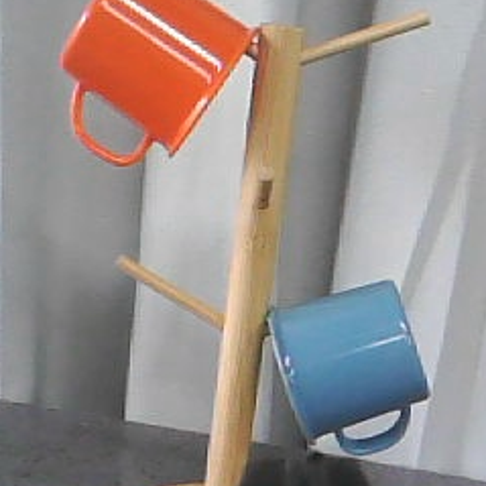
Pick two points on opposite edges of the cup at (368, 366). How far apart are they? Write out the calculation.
True size ≈ 6.8 cm
Edges: (287, 391), (417, 352)
Apparent size = sqrt((417 - 287)^2 + (391 - 352)^2) = 136 px
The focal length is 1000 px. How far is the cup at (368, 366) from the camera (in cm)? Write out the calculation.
Depth = focal length * true size / apparent size = 1000 * 6.8 / 136 = 50.0 cm
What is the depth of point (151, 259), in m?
0.679
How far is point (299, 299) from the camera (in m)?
0.702
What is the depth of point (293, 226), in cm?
68.4
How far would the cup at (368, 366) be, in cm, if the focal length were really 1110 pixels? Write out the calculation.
Depth = focal length * true size / apparent size = 1110 * 6.8 / 136 = 55.5 cm
